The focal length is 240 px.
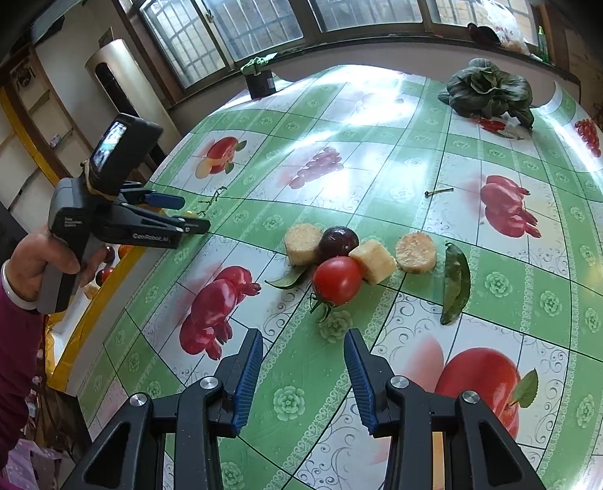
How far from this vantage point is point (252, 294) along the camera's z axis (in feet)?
0.629

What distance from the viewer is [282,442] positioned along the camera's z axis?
0.360ft

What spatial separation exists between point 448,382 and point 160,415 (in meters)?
0.142

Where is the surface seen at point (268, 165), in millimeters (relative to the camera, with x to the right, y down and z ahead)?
(-45, -113, 331)

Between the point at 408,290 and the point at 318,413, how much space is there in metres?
0.098

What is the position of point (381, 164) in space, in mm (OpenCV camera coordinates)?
(88, -91, 252)

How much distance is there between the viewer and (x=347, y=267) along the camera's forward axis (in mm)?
149

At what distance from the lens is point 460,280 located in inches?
5.39

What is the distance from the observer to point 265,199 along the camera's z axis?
0.274 meters

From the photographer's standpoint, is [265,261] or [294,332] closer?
[294,332]

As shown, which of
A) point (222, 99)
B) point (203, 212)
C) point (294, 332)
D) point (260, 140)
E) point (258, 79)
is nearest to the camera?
point (294, 332)

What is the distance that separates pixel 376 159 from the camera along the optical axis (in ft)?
0.859

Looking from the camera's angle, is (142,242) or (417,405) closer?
(417,405)

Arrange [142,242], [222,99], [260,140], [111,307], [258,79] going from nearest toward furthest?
[142,242]
[111,307]
[260,140]
[258,79]
[222,99]

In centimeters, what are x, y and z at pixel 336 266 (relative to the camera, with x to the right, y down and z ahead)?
(2.2, 1.3, 15.1)

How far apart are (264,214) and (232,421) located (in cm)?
21.6

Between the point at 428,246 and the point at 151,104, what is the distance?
7.007ft

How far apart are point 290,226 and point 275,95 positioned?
1.094ft

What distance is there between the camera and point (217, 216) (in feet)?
0.956

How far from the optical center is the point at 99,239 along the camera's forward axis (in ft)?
0.495

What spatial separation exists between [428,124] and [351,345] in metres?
0.342

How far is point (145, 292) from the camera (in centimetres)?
24.4

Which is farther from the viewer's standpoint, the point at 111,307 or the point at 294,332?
the point at 111,307
